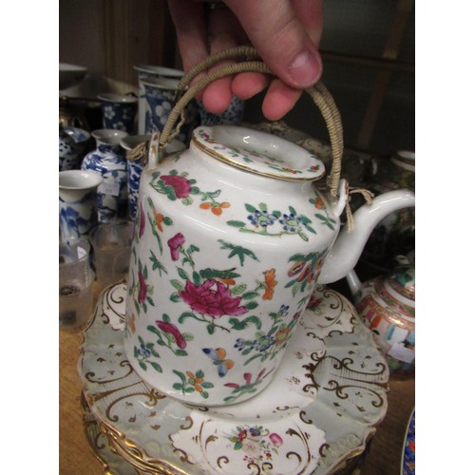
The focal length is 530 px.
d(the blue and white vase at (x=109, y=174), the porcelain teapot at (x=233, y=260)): 23.4 centimeters
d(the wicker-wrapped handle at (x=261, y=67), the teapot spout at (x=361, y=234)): 11.1 centimeters
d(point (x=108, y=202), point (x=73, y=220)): 4.7 centimeters
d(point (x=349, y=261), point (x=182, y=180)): 11.2 centimeters
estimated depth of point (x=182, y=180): 27.6 centimeters
